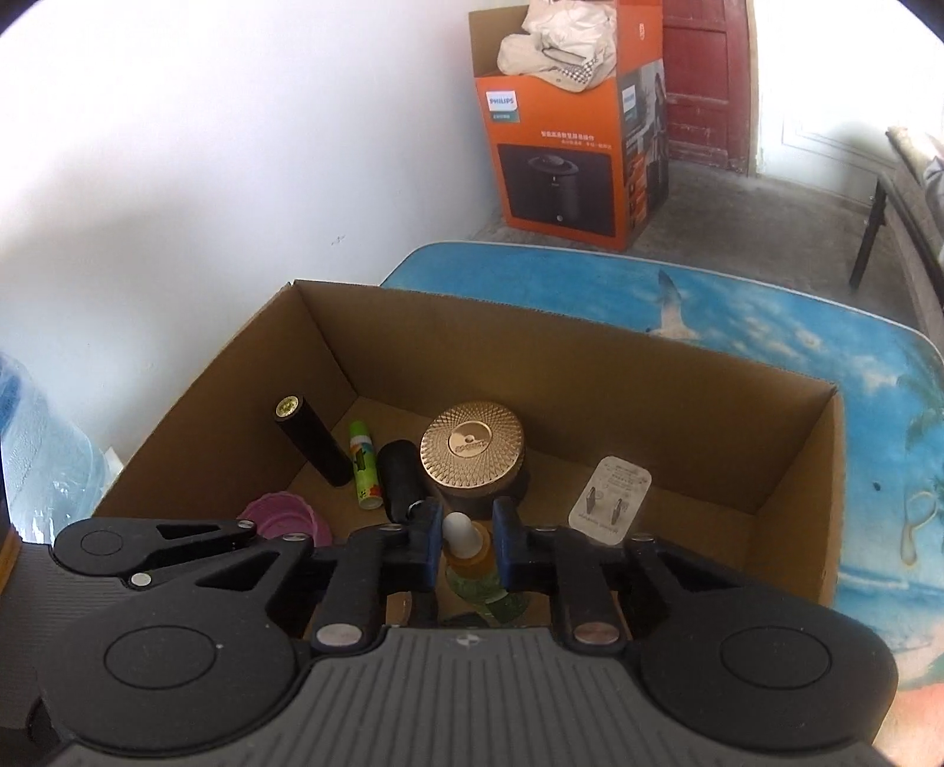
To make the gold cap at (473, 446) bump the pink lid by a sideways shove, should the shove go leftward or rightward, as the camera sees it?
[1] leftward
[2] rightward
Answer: [1]
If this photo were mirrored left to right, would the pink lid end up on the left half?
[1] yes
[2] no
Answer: [2]
